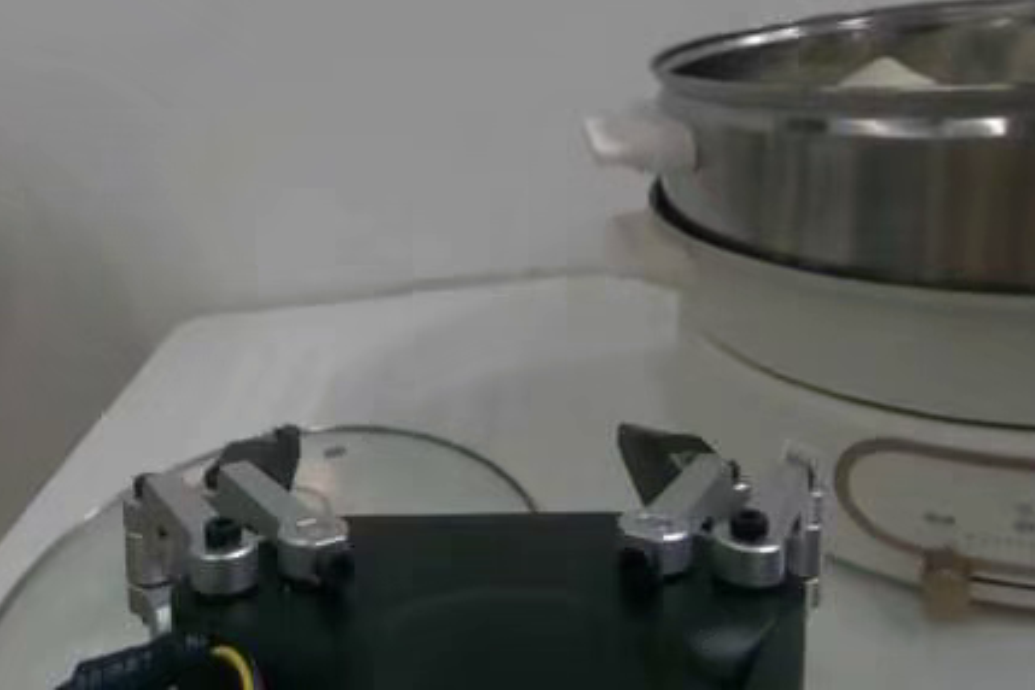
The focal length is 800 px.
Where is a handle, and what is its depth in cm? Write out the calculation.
Position in the image: (640, 138)
Endpoints: (587, 138), (693, 138)
Size in the image = 693 − 587 = 106 px
Physical size ≈ 5.0 cm
Depth = focal length × physical size / size in the image = 800 × 5.0 / 106 = 37.7 cm
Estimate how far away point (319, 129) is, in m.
0.710
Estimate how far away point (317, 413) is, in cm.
56.4
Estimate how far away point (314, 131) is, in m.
0.711
